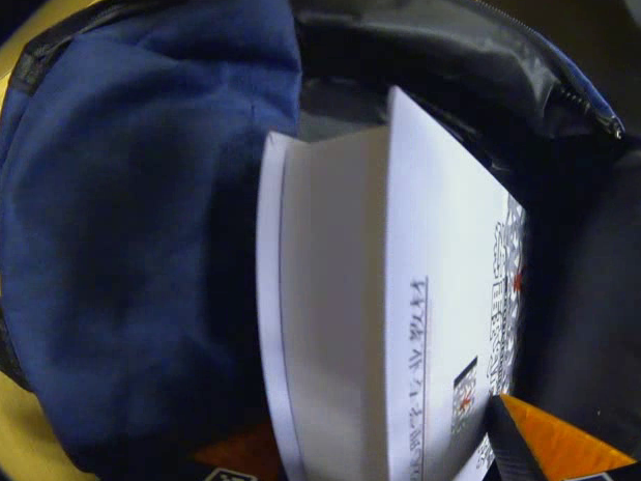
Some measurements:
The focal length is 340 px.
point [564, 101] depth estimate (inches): 5
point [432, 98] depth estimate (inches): 6
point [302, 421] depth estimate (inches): 3
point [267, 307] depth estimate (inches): 3
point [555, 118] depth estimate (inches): 5
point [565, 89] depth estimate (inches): 5
